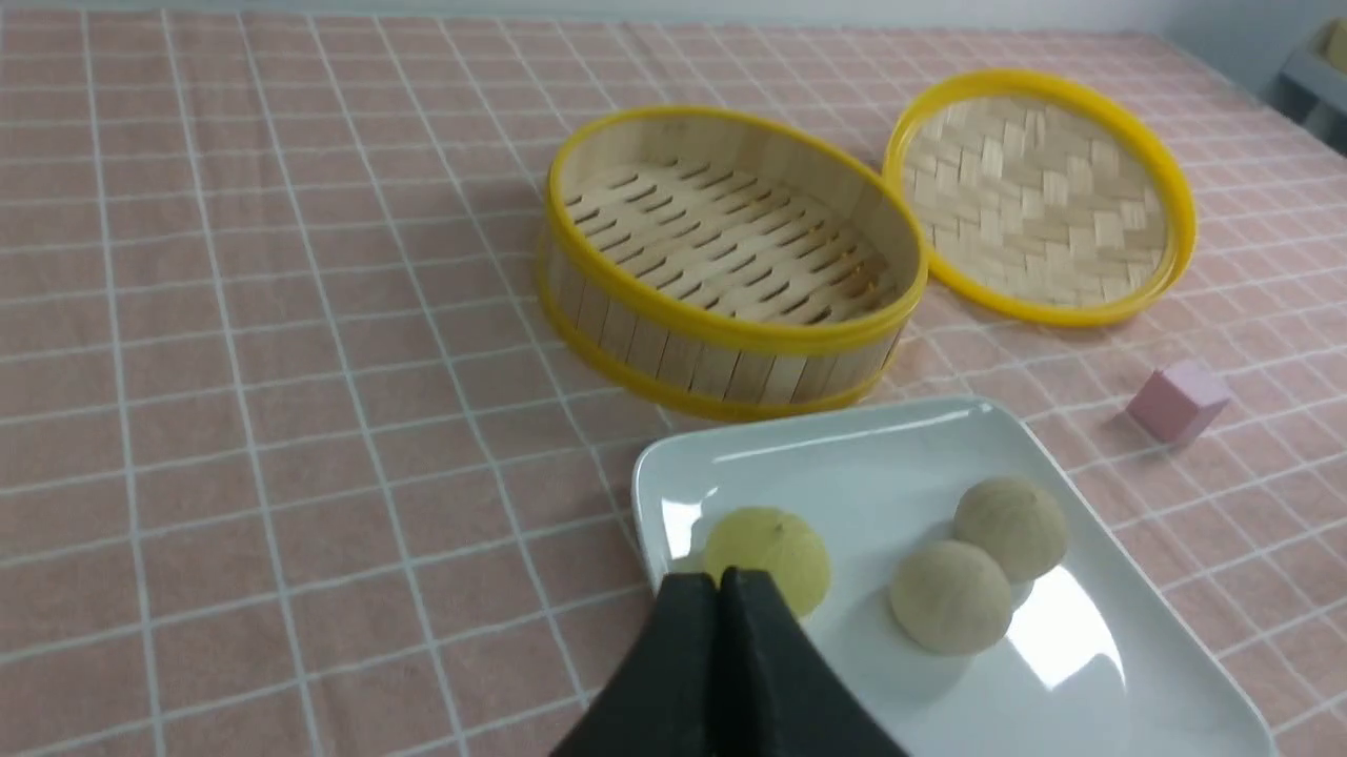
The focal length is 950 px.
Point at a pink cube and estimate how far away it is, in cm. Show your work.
Pixel: (1181, 401)
Edges: (1150, 431), (1206, 371)
Apparent size = √((1206 − 1150)² + (431 − 371)²) = 82 px
Real size ≈ 4.9 cm
Distance = focal length × real size ÷ apparent size = 950 × 4.9 ÷ 82 = 56.8 cm
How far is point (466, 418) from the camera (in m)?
0.466
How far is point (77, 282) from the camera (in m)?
0.473
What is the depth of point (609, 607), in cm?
40.9
